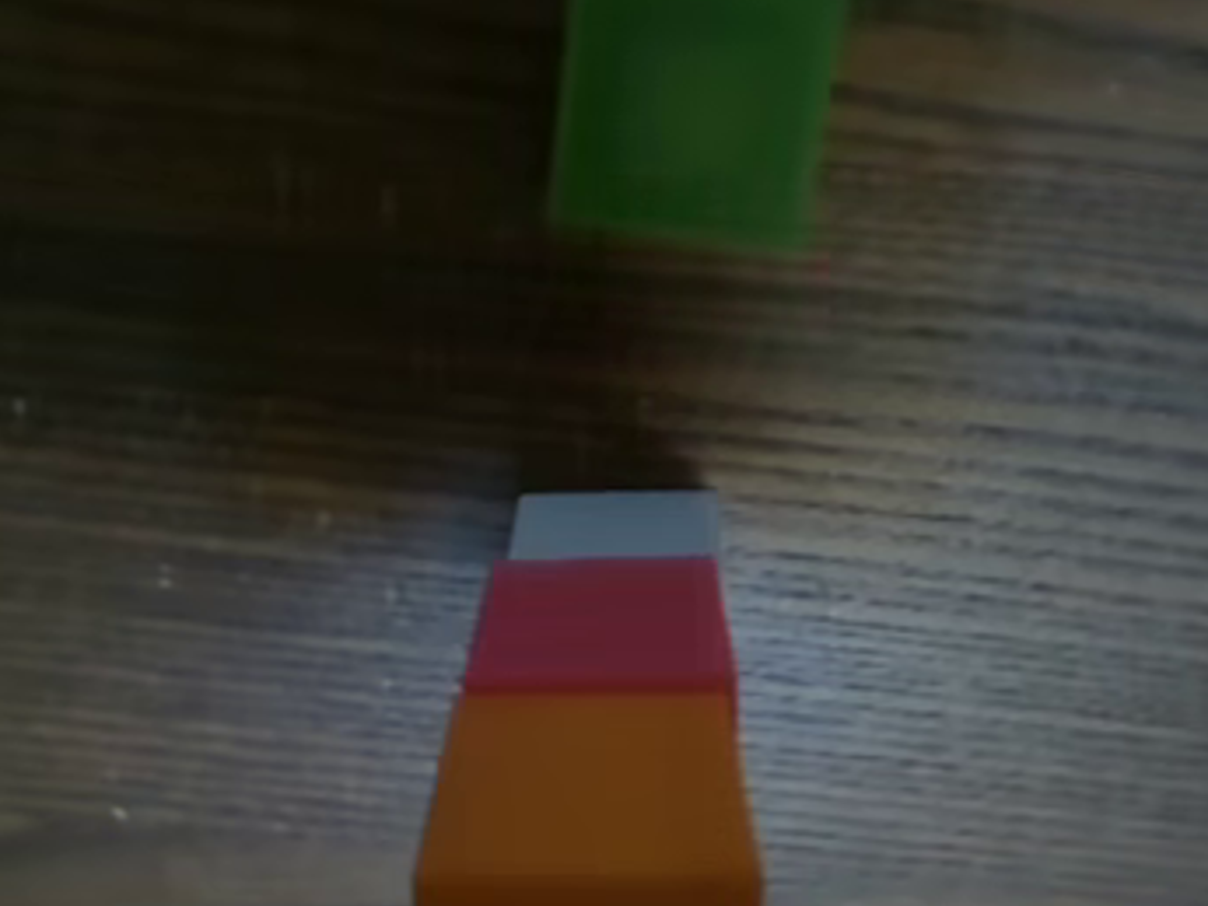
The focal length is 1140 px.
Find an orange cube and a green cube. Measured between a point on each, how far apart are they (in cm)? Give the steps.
Orange cube: at (586, 855), depth ≈ 8.7 cm
Green cube: at (702, 29), depth ≈ 10.6 cm
Difference in the image plane ≈ 7.3 cm
Depth difference = 10.6 - 8.7 = 1.9 cm
Total distance = √(difference in the image plane² + depth difference²) = √(7.3² + 1.9²) = 7.5 cm
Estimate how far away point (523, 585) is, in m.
0.123
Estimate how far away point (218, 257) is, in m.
0.140
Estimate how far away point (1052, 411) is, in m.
0.147
